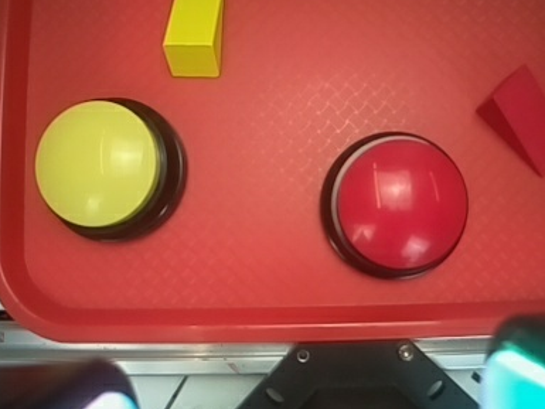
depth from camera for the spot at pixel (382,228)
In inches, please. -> 10.2
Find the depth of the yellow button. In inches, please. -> 10.2
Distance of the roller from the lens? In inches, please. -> Not in the image
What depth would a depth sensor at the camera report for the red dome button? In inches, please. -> 10.1
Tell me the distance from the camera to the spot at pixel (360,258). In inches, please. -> 10.5
